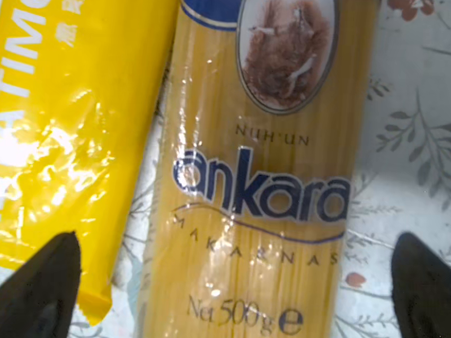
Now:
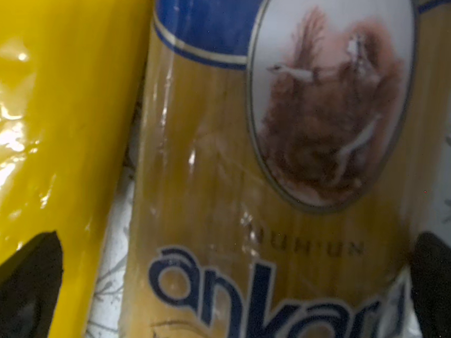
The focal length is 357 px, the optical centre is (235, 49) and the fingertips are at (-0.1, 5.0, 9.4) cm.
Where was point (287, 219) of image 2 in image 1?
[260, 118]
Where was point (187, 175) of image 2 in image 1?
[200, 98]
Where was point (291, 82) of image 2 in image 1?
[262, 35]
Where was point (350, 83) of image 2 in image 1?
[295, 34]
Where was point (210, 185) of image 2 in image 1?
[213, 103]
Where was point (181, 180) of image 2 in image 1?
[196, 103]
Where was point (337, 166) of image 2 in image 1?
[289, 84]
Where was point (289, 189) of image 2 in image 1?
[261, 100]
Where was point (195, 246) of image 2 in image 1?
[203, 147]
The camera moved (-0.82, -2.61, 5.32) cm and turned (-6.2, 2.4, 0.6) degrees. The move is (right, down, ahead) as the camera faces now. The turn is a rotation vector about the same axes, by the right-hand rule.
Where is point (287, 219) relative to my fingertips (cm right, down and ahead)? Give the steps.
In image 1: (260, 118)
Lens distortion: small
With the camera's turn undone = (260, 118) rotated by (6.2, -2.4, -0.6) degrees = (245, 78)
Disparity in y = 78 - 219 = -141 px
Pixels from centre = 78 - 49 = 29 px
Depth = (focal length * move down - pixels from centre * move ahead) / disparity = (357 * (-2.61) - 29 * 5.32) / (-141) = (-931.77 - 154.28) / (-141) = -1086.05 / (-141) = 7.7 cm
Right of the camera ~ 1.1 cm
Down from the camera ~ 3.5 cm
From the fingertips = (right, down, depth) - fingertips = (1.1, 3.5, 7.7) - (-0.1, 5.0, 9.4) = (1.2, -1.5, -1.7) cm
Between the fingers? no
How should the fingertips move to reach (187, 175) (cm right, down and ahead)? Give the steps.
In image 1: (200, 98)
Lens distortion: small
With the camera's turn undone = (200, 98) rotated by (6.2, -2.4, -0.6) degrees = (186, 60)
Disparity in y = 60 - 175 = -115 px
Pixels from centre = 60 - 49 = 11 px
Depth = (focal length * move down - pixels from centre * move ahead) / disparity = (357 * (-2.61) - 11 * 5.32) / (-115) = (-931.77 - 58.52) / (-115) = -990.29 / (-115) = 8.6 cm
Right of the camera ~ -1.1 cm
Down from the camera ~ 2.8 cm
From the fingertips = (right, down, depth) - fingertips = (-1.1, 2.8, 8.6) - (-0.1, 5.0, 9.4) = (-1.0, -2.2, -0.8) cm
Between the fingers? no
